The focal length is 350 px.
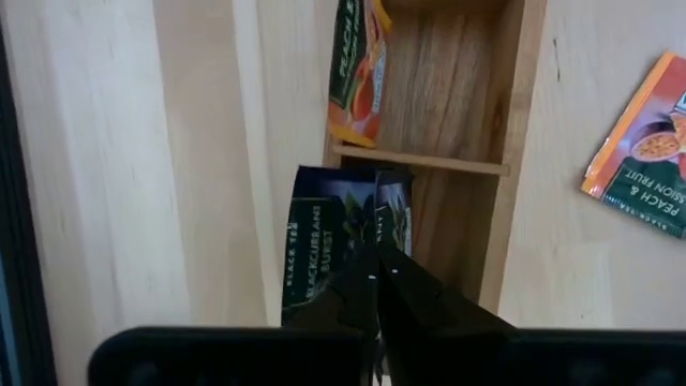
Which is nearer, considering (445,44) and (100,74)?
(445,44)

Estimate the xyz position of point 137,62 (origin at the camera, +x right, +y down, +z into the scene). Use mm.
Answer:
(-123, -79, 204)

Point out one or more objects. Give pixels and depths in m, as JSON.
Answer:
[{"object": "orange peach sachet", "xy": [359, 70], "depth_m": 0.131}, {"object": "dark blackcurrant sachet", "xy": [342, 241], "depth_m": 0.129}]

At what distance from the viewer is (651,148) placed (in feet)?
0.549

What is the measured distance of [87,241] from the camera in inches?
8.48

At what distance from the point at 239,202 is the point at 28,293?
0.149m

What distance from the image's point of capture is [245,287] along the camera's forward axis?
0.204 meters

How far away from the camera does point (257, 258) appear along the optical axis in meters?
0.202

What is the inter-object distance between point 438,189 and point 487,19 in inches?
3.41

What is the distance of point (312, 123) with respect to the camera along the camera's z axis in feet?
0.633

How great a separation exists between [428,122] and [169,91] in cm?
14.9

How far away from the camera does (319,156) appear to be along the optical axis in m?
0.194

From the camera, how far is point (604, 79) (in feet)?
0.564

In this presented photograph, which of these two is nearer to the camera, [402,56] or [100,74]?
[402,56]

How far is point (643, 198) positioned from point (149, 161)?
26.8cm

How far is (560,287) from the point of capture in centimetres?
18.1

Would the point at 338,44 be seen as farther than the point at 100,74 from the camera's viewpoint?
No

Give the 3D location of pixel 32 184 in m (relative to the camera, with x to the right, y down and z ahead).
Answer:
(-0.199, -0.007, 0.218)
